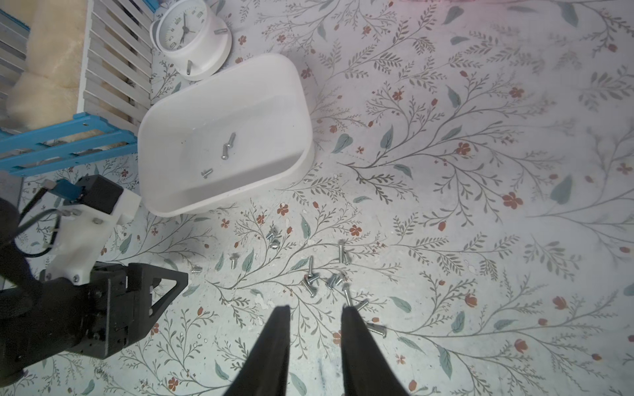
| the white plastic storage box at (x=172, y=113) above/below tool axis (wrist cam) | 1.6 inches up. |
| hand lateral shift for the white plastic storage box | 8.5 inches left. |
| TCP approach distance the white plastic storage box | 11.1 inches. |
